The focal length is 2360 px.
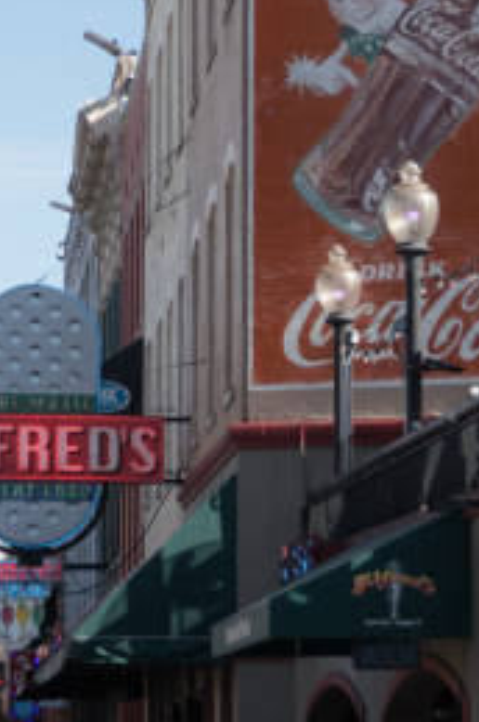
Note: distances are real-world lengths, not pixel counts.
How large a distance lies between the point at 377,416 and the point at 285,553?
2.01 metres

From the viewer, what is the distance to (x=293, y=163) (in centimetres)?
2270

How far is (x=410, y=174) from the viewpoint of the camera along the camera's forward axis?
59.3 feet

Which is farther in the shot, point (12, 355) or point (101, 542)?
point (101, 542)

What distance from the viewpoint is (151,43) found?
1430 inches

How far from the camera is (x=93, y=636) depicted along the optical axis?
22.8 meters

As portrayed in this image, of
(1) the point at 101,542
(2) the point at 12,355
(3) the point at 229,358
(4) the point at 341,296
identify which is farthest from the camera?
(1) the point at 101,542

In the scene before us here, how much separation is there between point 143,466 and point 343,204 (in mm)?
4374

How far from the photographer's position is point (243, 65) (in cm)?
2312

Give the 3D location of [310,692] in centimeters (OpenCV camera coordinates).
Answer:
(66, 307, 2193)

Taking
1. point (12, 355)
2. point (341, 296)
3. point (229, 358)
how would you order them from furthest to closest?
point (12, 355), point (229, 358), point (341, 296)

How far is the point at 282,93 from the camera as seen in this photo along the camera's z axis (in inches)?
899

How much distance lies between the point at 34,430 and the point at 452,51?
612 centimetres

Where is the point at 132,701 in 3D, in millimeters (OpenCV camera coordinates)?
(-1748, 5537, 38461)

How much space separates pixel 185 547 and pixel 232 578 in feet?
1.88

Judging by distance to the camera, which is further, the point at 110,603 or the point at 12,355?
the point at 12,355

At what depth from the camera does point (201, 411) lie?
2750cm

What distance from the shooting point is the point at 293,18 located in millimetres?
22880

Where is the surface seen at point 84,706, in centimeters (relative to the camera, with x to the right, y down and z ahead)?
(-356, 795, 5431)

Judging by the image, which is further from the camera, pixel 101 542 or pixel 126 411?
pixel 101 542

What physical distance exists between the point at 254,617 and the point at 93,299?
127 feet

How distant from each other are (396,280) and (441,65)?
207 centimetres

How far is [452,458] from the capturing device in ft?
52.7
